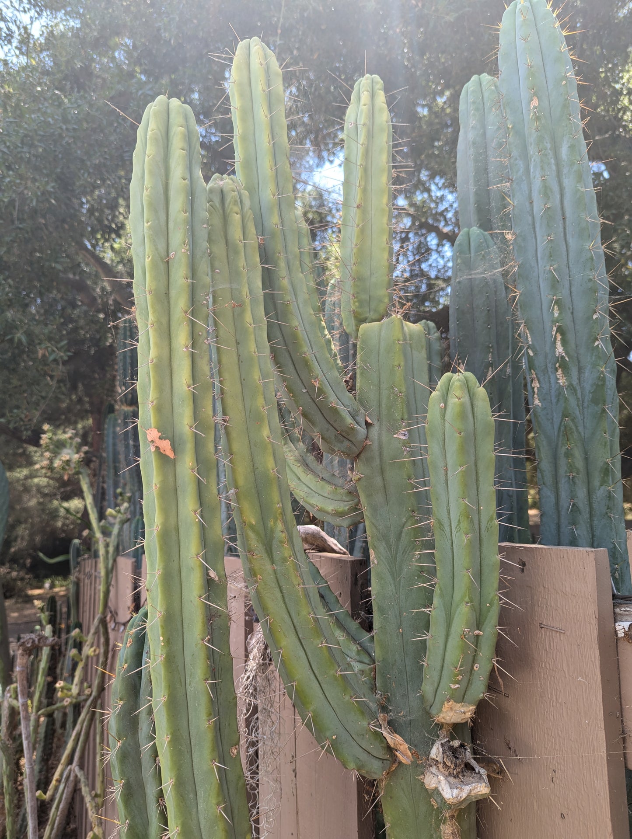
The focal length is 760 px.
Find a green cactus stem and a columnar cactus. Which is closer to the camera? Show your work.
Green cactus stem: pixel (274, 510), depth ≈ 101.0 cm
Columnar cactus: pixel (497, 291), depth ≈ 142.7 cm
Comparison: 101.0 < 142.7
Answer: green cactus stem
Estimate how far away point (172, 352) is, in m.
0.96
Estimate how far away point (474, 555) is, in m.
0.95
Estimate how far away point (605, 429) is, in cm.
118.4
